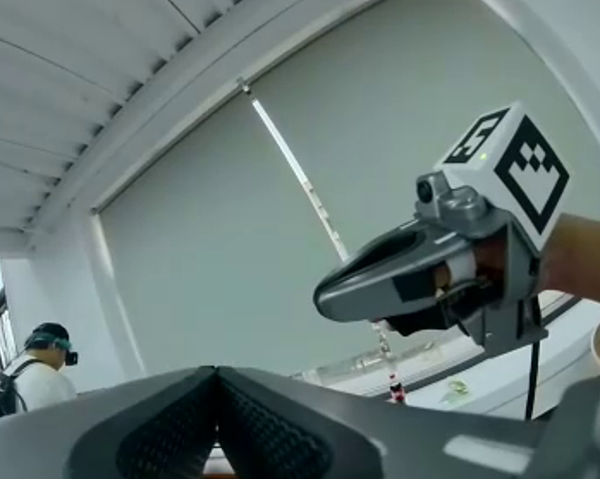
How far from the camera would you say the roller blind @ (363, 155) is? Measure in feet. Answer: About 4.9 feet from the camera.
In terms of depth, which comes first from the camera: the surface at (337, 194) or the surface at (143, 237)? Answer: Pretty sure it's the surface at (337, 194).
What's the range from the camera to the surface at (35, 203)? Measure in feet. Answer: Somewhere near 5.5 feet.
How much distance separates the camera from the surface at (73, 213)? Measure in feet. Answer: 5.8 feet or so.
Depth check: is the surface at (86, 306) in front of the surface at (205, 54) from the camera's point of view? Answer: no
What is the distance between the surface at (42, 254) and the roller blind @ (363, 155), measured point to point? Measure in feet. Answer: They're about 10.4 feet apart.
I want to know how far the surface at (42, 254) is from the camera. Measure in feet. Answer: Estimated at 6.2 feet.
